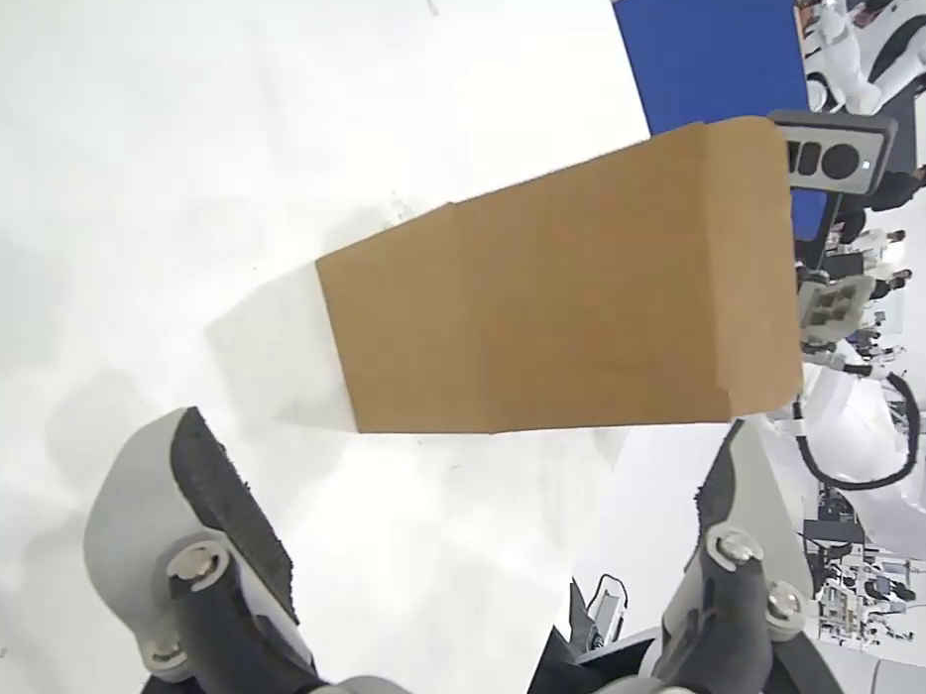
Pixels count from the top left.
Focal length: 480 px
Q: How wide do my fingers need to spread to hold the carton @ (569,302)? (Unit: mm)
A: 76 millimetres
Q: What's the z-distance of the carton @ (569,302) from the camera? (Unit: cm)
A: 14.1 centimetres
